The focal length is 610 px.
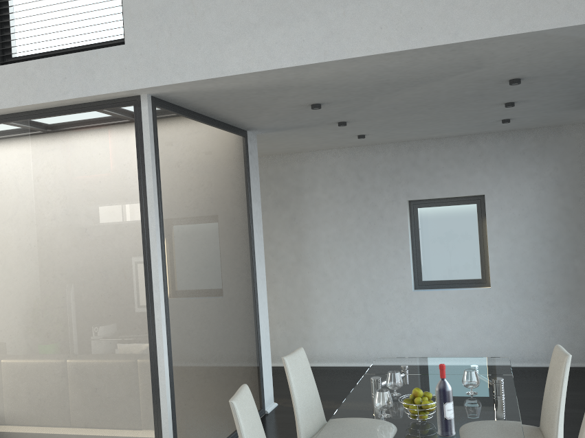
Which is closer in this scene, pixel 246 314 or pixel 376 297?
pixel 246 314

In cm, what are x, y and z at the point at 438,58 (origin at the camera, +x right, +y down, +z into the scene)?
(88, -97, 367)

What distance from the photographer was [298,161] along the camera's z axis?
25.3ft

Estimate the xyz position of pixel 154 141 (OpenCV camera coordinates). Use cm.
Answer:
(-94, -53, 416)

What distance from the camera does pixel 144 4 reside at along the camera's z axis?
3949mm

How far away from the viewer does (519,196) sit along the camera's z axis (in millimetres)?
6921

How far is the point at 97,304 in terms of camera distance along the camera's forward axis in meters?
4.24

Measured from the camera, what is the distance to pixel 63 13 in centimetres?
433

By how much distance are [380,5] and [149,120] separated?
169cm

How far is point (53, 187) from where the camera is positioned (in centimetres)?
435

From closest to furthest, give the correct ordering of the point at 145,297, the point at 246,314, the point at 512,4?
the point at 512,4
the point at 145,297
the point at 246,314

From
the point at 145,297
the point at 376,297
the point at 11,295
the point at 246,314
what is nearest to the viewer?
the point at 145,297

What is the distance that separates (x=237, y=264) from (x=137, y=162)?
1.58m

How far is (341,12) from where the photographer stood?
140 inches

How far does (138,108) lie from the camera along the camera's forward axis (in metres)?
4.13

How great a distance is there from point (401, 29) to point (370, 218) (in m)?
4.14

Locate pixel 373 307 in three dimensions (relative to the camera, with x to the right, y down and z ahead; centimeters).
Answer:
(99, 109, 743)

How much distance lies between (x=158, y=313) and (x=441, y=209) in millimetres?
4339

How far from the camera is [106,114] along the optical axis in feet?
13.8

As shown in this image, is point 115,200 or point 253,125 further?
point 253,125

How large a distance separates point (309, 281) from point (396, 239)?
1226 mm

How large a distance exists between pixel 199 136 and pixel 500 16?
8.08ft

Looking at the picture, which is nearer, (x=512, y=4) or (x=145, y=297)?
(x=512, y=4)
